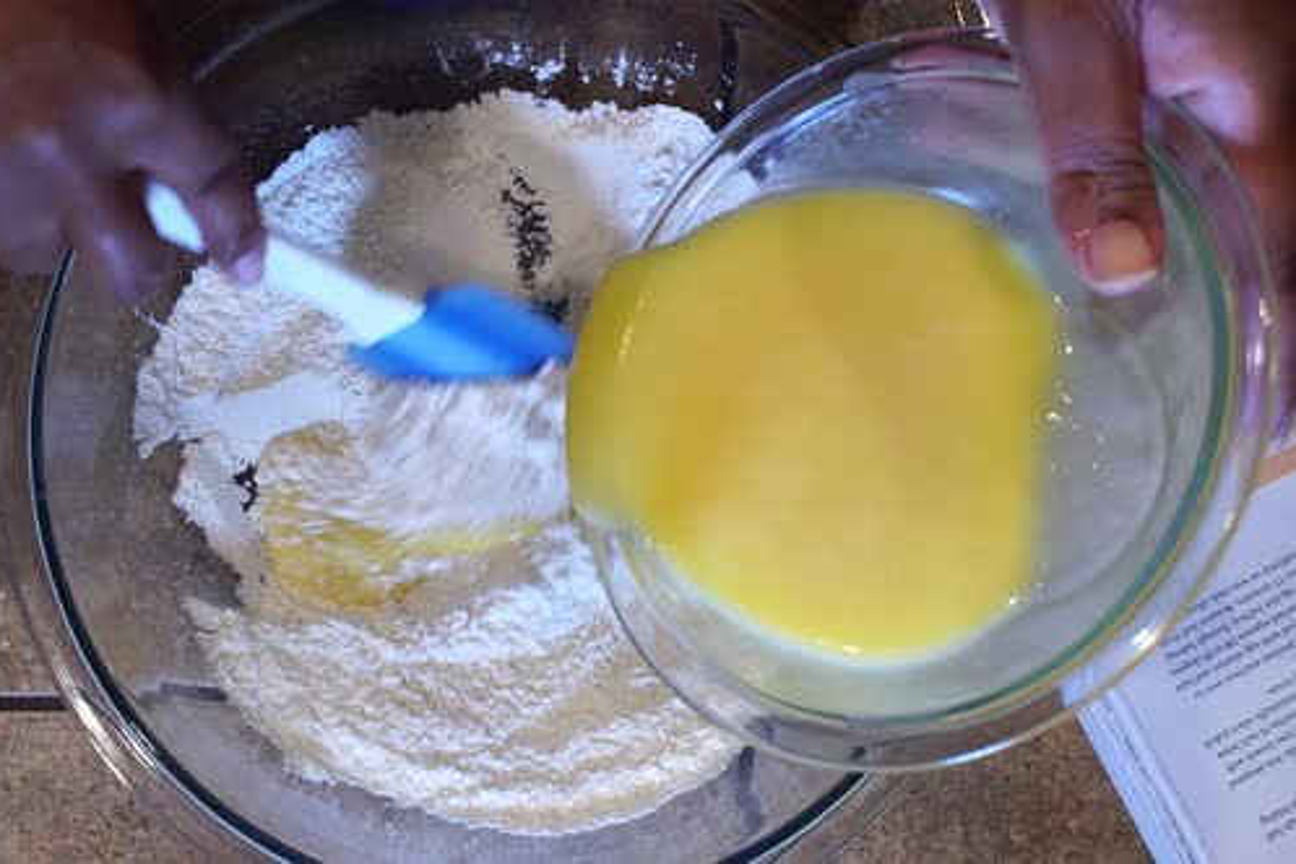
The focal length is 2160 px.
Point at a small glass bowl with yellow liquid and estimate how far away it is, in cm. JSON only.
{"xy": [912, 417], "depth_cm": 50.8}
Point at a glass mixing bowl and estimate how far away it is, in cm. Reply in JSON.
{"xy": [1104, 417], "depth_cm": 50.9}
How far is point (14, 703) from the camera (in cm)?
61.5
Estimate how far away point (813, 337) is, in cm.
51.3
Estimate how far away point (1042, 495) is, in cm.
50.6
